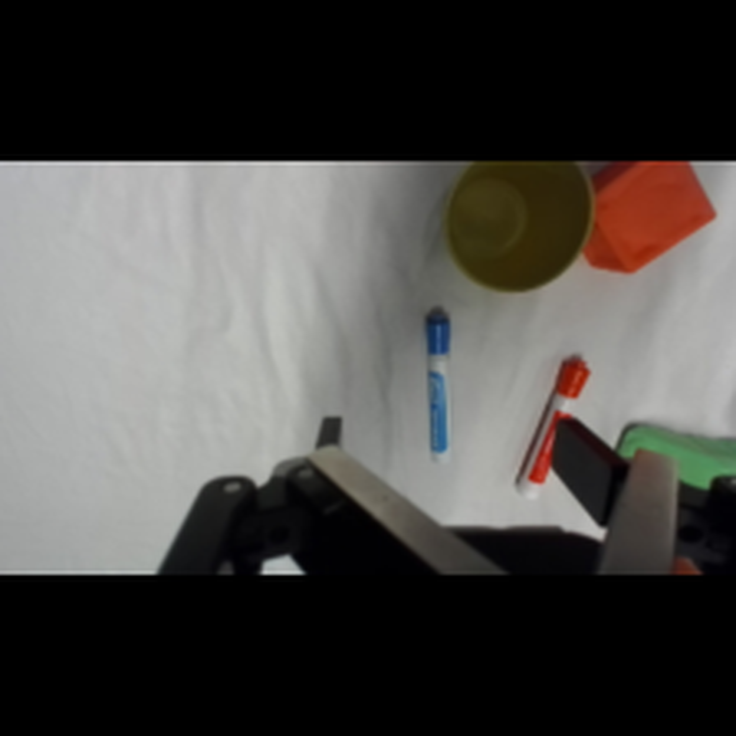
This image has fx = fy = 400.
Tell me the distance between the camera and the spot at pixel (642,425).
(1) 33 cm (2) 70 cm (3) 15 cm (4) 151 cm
(1)
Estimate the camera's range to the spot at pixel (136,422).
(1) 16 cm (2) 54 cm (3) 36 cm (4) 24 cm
(3)
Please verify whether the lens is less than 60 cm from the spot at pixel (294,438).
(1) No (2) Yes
(2)
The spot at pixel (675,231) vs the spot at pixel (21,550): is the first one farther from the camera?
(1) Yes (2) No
(2)
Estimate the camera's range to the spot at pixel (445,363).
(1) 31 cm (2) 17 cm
(1)
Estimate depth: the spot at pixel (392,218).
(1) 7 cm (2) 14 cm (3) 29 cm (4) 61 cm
(3)
